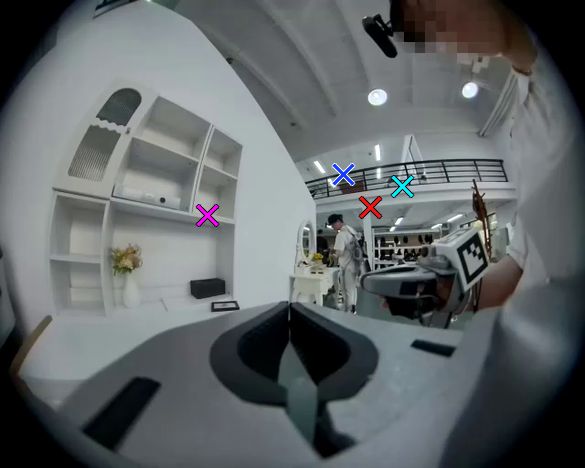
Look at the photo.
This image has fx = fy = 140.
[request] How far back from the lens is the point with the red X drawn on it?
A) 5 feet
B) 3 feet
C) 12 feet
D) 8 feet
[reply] C) 12 feet
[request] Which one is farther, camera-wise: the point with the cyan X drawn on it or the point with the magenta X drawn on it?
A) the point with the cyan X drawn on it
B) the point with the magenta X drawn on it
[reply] A) the point with the cyan X drawn on it
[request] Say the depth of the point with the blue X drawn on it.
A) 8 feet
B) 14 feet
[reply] B) 14 feet
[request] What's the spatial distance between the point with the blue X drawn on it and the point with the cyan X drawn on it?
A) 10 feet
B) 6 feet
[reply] B) 6 feet
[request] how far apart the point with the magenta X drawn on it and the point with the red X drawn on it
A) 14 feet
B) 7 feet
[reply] A) 14 feet
